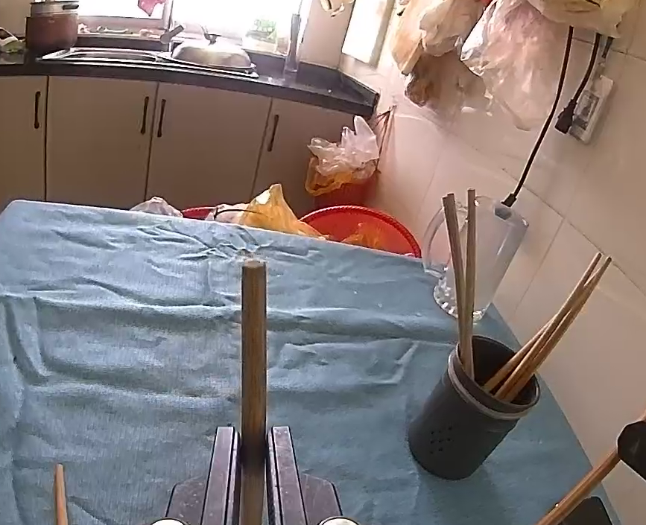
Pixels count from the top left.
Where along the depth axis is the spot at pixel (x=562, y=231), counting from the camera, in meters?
It's about 0.678 m away.
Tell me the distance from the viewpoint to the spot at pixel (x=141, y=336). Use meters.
0.386 m from the camera.
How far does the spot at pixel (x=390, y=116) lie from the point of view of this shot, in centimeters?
About 136.0 cm from the camera.
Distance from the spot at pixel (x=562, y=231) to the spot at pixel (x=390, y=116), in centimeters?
Straight line: 80.7 cm.
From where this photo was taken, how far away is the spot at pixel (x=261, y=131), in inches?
Roughly 57.7 in from the viewpoint.
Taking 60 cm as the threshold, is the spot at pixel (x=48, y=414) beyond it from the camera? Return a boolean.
False
